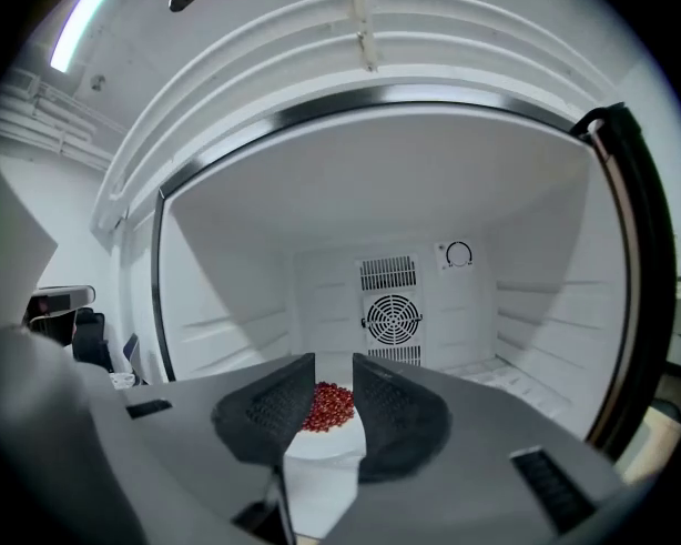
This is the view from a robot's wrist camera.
The picture puts point (274, 305) at a depth of 24 centimeters.
The picture puts point (284, 258) at a depth of 28 centimeters.
The picture puts point (377, 353) at a depth of 26 centimeters.
The picture puts point (407, 311) at a depth of 25 centimeters.
The picture puts point (261, 291) at a depth of 21 centimeters.
